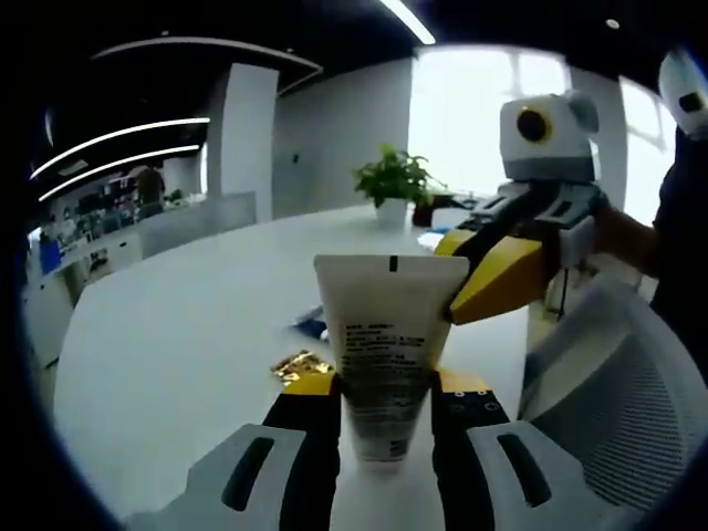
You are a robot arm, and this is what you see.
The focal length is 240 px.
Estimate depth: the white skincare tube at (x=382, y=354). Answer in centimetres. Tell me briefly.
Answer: The white skincare tube at (x=382, y=354) lies at roughly 9.9cm from the camera.
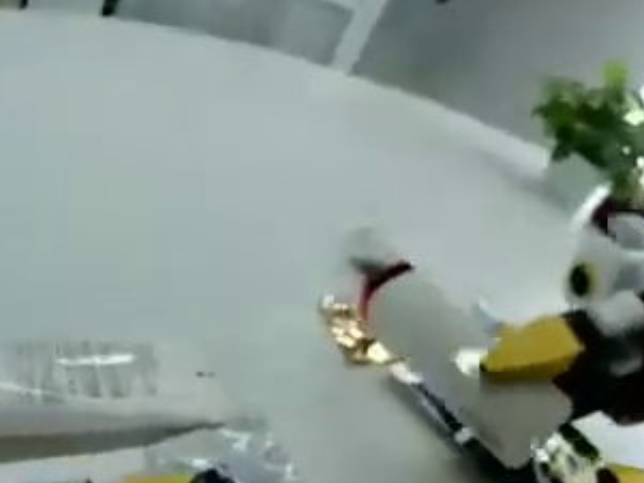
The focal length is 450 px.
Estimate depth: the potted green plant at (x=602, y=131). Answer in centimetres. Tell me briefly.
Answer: The potted green plant at (x=602, y=131) lies at roughly 86.5cm from the camera.
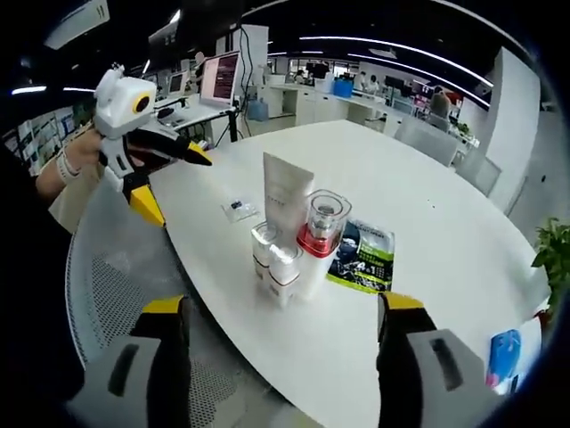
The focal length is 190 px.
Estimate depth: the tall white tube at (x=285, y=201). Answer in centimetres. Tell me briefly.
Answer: The tall white tube at (x=285, y=201) lies at roughly 17.8cm from the camera.
